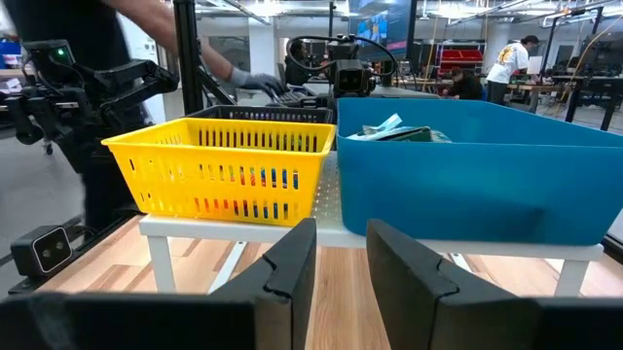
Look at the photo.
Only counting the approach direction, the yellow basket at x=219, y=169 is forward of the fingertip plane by 102 millimetres.
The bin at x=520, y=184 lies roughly 137 millimetres from the fingertips.
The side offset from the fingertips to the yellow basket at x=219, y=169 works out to 72 millimetres left.
